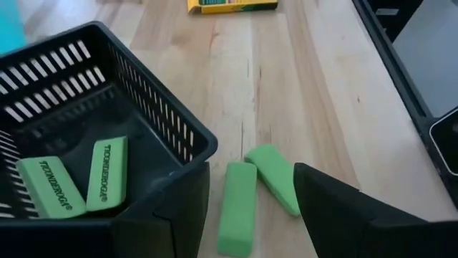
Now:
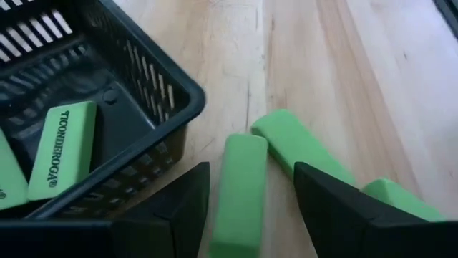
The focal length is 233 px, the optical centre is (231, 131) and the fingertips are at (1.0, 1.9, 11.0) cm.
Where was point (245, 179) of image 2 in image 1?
[241, 195]
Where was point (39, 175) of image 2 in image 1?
[93, 193]
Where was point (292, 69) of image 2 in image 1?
[275, 110]
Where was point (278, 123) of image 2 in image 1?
[264, 154]
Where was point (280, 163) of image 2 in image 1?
[266, 184]
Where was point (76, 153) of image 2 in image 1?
[119, 177]
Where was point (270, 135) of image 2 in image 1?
[258, 163]
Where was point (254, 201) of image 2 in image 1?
[248, 210]
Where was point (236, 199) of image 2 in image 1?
[235, 209]
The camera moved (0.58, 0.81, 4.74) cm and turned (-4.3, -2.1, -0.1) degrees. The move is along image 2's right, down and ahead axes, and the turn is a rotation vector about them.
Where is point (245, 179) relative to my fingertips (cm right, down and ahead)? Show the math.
In image 1: (241, 195)
Lens distortion: small
With the camera's turn undone = (241, 195) rotated by (4.3, 2.1, 0.1) degrees = (249, 177)
Shift in x = 249 - 245 = 4 px, too small to triangulate
Depth by eye ≈ 10.8 cm
Right of the camera = (x - centre x) * depth / focal length = (245 - 231) * 10.8 / 233 = 0.6 cm
Down from the camera = (y - centre y) * depth / focal length = (179 - 131) * 10.8 / 233 = 2.2 cm
From the fingertips = (right, down, depth) - fingertips = (0.6, 2.2, 10.8) - (1.0, 1.9, 11.0) = (-0.4, 0.3, -0.2) cm
Would the fingertips close on that exact spot? yes
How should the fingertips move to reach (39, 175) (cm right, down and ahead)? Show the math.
In image 1: (93, 193)
Lens distortion: small
With the camera's turn undone = (93, 193) rotated by (4.3, 2.1, 0.1) degrees = (106, 173)
Shift in x = 106 - 39 = 67 px
Pixels from centre = 106 - 231 = -125 px
Depth = (focal length * move right - pixels from centre * move ahead) / shift = (233 * 0.58 - (-125) * 4.74) / 67 = (135.14 - (-592.5)) / 67 = 727.64 / 67 = 10.9 cm
Right of the camera = (x - centre x) * depth / focal length = (39 - 231) * 10.9 / 233 = -9.0 cm
Down from the camera = (y - centre y) * depth / focal length = (175 - 131) * 10.9 / 233 = 2.1 cm
From the fingertips = (right, down, depth) - fingertips = (-9.0, 2.1, 10.9) - (1.0, 1.9, 11.0) = (-10.0, 0.2, -0.1) cm
Would the fingertips close on that exact spot? no
